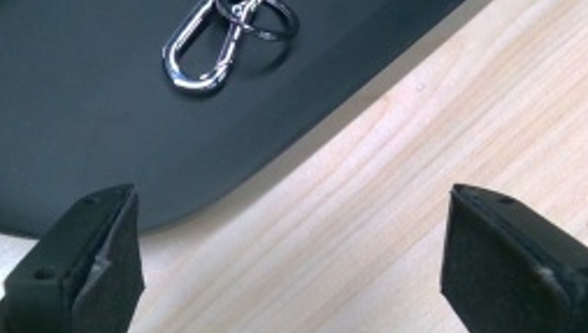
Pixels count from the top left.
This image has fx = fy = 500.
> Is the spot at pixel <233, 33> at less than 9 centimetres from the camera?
no
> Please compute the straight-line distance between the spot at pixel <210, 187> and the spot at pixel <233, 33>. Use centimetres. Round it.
6
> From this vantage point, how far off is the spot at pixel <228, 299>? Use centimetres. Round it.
17
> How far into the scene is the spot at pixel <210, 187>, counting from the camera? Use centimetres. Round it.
17
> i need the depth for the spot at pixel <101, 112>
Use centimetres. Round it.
17
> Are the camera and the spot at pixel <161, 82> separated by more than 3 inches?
yes
